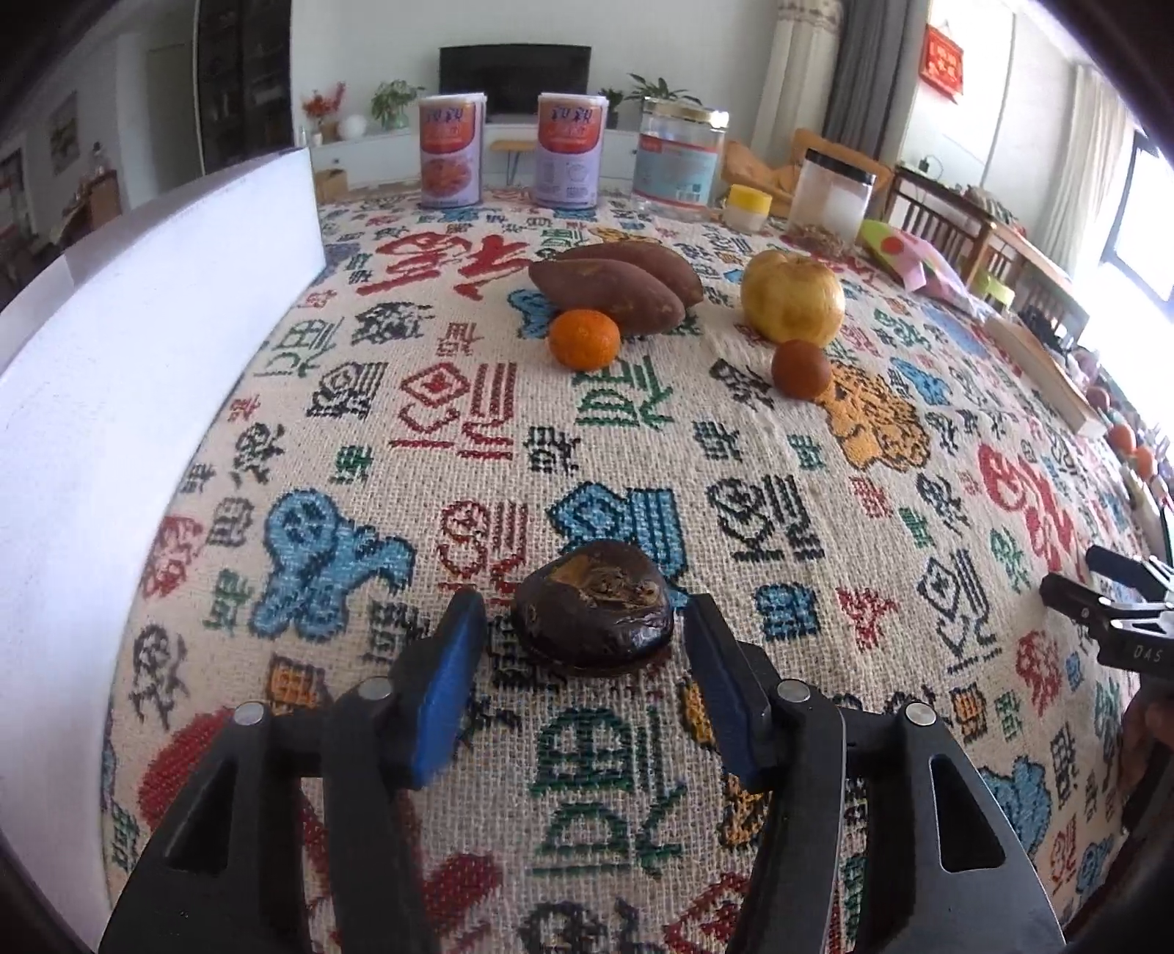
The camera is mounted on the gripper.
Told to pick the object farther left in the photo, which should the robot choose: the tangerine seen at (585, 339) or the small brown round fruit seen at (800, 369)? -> the tangerine
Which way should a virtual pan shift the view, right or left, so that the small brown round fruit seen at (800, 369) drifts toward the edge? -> left
